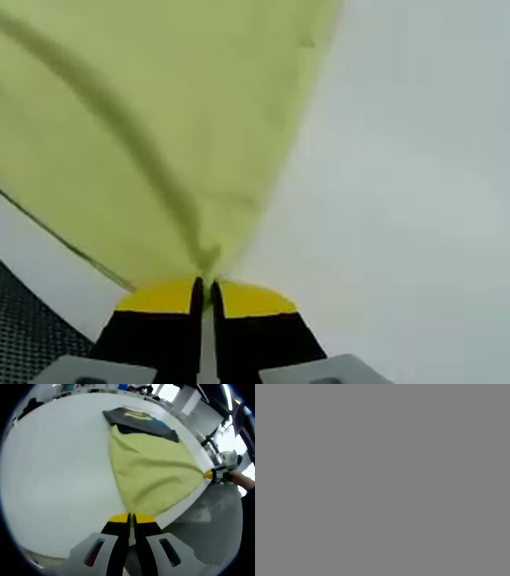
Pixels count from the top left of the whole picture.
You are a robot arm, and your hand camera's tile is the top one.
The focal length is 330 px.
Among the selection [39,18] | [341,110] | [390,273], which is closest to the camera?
[390,273]

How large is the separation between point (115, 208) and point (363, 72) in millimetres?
134

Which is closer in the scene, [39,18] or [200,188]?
[200,188]

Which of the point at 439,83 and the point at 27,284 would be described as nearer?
the point at 27,284

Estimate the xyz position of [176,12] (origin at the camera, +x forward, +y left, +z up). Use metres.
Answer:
(0.165, 0.043, 0.101)

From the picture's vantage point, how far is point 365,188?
0.136 meters

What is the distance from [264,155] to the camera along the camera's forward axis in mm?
140

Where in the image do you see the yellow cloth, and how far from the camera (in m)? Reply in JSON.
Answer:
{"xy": [135, 70], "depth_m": 0.151}

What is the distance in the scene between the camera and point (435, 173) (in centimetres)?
13.6

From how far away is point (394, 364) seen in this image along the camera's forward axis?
4.48 inches

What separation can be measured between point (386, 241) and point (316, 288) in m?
0.034

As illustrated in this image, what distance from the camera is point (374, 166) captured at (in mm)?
139

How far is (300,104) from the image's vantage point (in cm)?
14.6

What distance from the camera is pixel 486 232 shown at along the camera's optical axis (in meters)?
0.126

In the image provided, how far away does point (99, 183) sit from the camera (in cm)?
13.9

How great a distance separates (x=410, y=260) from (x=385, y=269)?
0.012 m

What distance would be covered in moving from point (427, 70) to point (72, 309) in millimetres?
208

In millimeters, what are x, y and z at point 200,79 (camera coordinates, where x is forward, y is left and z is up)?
(150, 26, 53)
